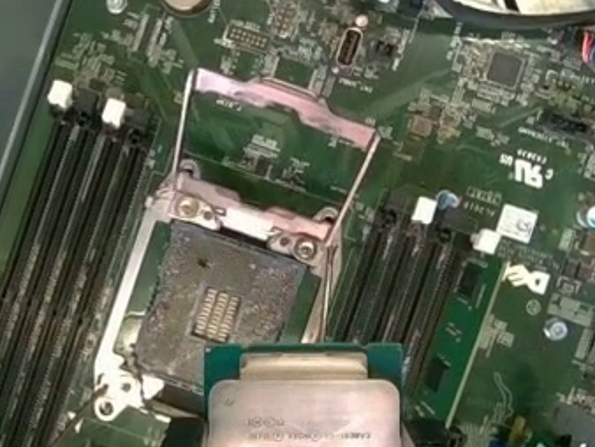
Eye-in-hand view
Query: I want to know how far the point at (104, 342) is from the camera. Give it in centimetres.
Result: 26.1 centimetres.
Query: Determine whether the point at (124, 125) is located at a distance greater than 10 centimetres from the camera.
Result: Yep.
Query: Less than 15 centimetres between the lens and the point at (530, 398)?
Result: Nope.
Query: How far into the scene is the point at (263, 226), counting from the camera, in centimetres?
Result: 25.4 centimetres.
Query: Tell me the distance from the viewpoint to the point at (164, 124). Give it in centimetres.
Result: 25.9 centimetres.
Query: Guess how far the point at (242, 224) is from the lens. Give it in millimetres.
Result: 254 millimetres.
